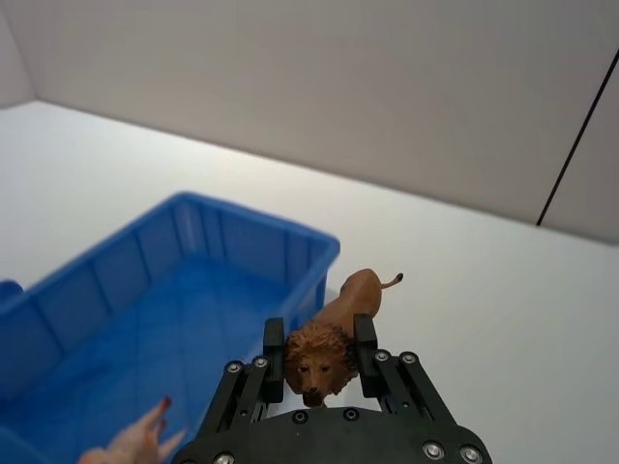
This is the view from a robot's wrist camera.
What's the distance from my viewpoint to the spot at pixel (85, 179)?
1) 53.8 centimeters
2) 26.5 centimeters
1
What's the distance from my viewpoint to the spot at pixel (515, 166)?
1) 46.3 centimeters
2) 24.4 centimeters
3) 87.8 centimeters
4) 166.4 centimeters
1
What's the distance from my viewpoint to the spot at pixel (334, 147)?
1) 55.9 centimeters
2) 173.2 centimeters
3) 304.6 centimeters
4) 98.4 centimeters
1
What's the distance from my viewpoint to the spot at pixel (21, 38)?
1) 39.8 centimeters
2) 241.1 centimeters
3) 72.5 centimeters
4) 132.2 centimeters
3
